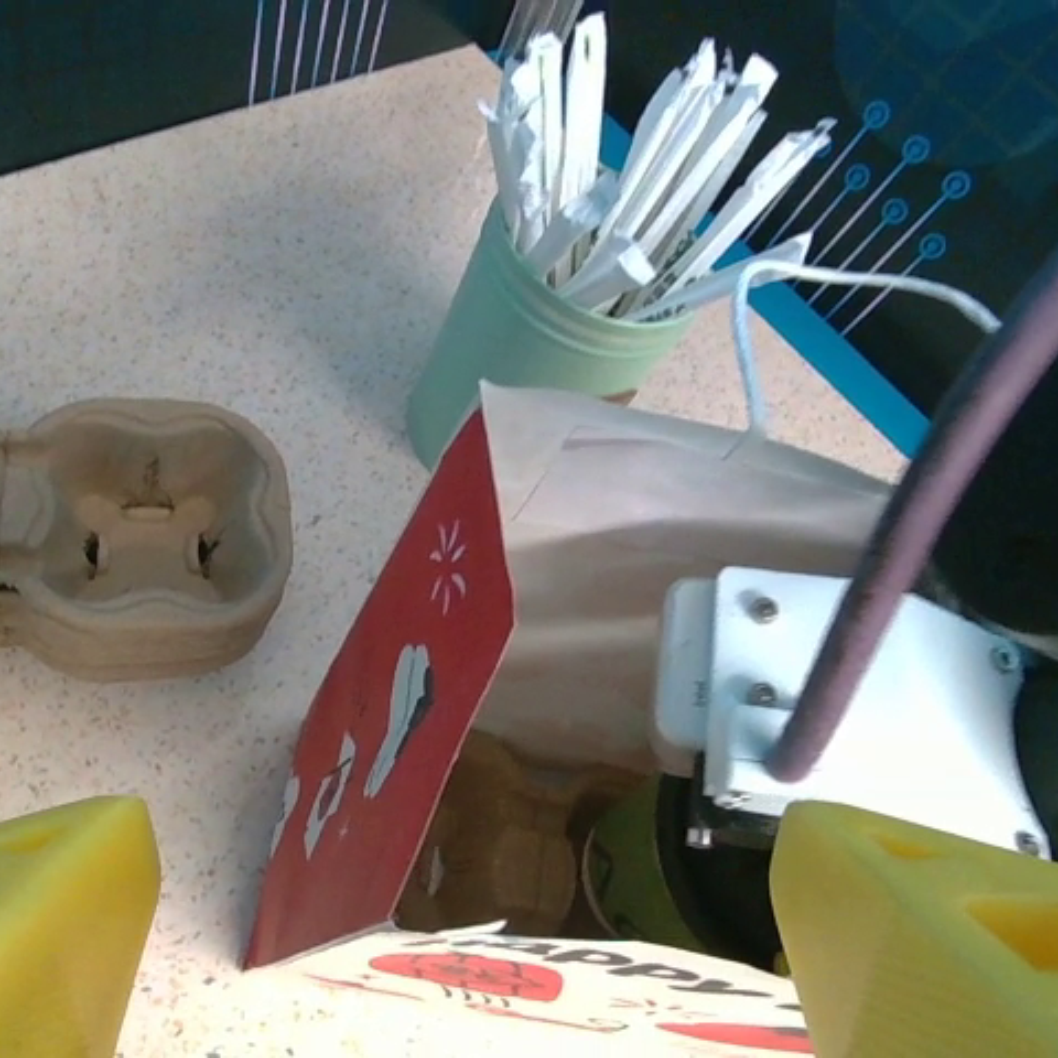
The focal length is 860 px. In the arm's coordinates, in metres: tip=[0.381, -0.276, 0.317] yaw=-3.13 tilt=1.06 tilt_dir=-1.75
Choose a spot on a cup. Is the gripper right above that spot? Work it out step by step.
Cup: at (512, 331)
Going straight down, the gripper lands at: (225, 996)
Gap right in the image ≈ 0.078 m
Gap up in the image ≈ 0.260 m
Image right, in the arm's axes = (cos(yaw), sin(yaw)) = (cos(-3.13), sin(-3.13)) = (-1.000, -0.012)
Image up, in the arm's axes = (-sin(yaw), cos(yaw)) = (0.012, -1.000)
Move = gap right × image right + gap up × image up = 0.078 × (-1.000, -0.012) + 0.260 × (0.012, -1.000) = (-0.075, -0.261) m
New position = tip + move = (0.381, -0.276) + (-0.075, -0.261) = (0.306, -0.537) m
Distance to move = √((-0.075)² + (-0.261)²) = 0.272 m
Lined up (within 0.02 m)? 0.272 ≥ 0.02, so no
